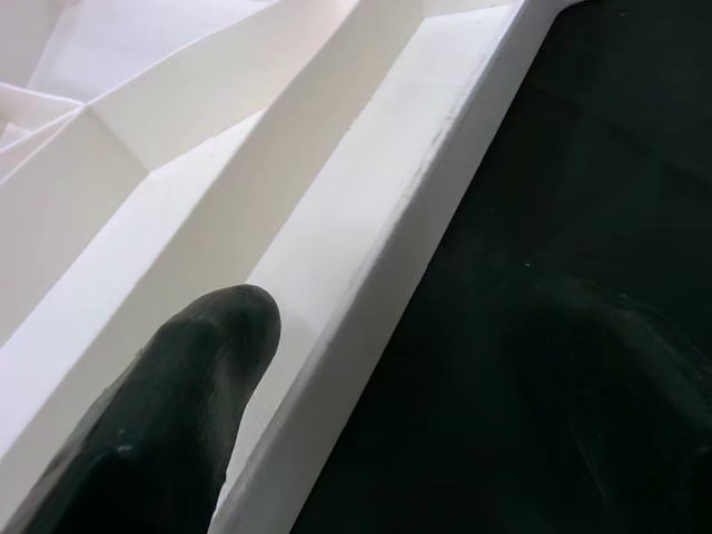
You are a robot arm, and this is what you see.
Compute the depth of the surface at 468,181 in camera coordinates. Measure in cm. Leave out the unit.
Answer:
15
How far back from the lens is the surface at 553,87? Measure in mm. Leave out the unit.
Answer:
177
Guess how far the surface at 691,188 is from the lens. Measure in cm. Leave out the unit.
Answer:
14
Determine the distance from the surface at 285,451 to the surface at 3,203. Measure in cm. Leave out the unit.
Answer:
18
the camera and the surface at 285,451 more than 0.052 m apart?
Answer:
yes
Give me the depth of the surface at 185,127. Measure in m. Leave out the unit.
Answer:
0.21
